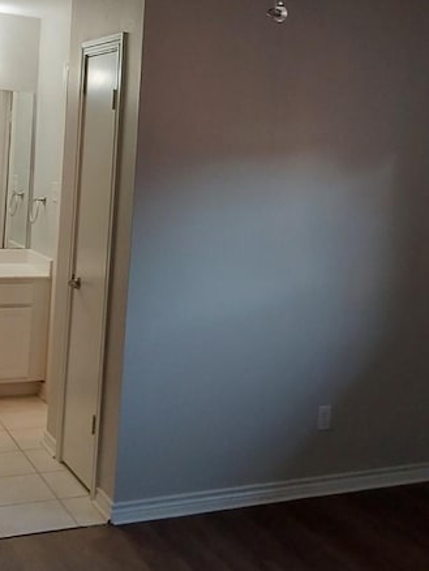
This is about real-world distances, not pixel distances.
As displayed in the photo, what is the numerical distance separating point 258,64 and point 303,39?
0.81 feet

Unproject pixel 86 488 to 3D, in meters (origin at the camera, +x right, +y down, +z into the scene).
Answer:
(-0.56, 0.89, 4.21)

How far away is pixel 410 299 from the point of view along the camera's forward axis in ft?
14.5

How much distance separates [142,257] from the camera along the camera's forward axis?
3782mm

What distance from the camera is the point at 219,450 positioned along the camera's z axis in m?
4.08

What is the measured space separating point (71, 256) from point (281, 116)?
123cm

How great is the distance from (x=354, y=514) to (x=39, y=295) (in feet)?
7.61

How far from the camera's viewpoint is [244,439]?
4135 millimetres

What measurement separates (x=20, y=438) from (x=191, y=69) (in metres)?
2.23

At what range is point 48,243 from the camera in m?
5.67

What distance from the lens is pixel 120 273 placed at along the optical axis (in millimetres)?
3846

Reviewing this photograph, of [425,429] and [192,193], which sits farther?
[425,429]

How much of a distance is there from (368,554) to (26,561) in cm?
131

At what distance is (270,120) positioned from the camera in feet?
13.0

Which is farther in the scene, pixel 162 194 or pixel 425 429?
pixel 425 429

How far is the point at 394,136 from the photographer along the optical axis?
4.24m

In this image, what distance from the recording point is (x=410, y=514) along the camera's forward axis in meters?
4.19

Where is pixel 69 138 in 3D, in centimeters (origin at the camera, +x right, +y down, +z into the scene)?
(-71, -72, 451)

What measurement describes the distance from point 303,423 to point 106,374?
3.06 feet

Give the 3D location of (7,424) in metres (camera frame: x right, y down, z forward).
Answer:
(-1.12, 0.75, 5.14)
